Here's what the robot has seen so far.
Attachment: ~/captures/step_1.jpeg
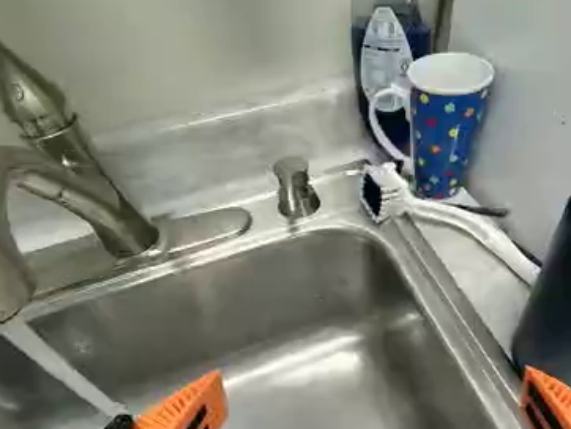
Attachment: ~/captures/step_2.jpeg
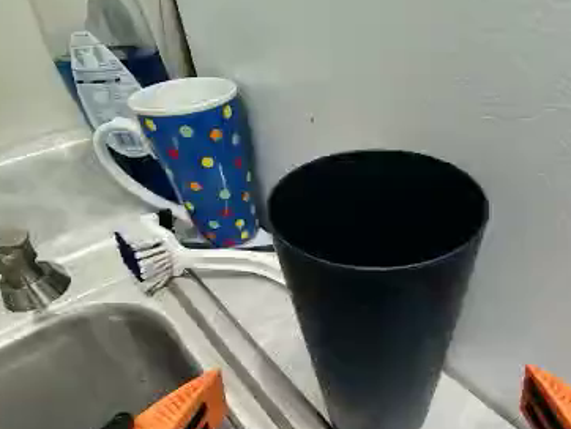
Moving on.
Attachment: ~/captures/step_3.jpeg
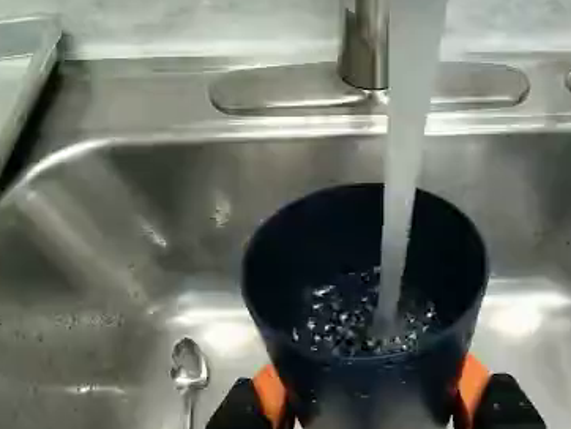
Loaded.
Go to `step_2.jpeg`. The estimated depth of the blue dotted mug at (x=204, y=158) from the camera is 36.3 cm.
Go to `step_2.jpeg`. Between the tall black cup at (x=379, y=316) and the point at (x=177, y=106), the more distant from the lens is the point at (x=177, y=106).
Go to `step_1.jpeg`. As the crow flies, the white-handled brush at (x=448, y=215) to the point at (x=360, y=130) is 19.8 cm.
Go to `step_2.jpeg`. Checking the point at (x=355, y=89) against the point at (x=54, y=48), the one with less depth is the point at (x=355, y=89).
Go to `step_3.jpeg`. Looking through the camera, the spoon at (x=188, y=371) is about 39.2 cm away.
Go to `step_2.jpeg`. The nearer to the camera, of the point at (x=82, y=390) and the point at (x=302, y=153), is the point at (x=302, y=153).
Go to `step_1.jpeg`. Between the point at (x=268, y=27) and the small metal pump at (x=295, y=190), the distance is 18.1 cm.
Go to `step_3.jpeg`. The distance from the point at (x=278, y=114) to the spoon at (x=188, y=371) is 26.5 cm.
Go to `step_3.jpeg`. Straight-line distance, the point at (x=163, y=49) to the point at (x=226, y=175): 14.5 cm.
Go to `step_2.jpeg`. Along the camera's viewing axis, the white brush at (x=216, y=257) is 36.4 cm out.
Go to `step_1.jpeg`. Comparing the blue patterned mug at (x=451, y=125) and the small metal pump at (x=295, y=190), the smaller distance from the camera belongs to the blue patterned mug.
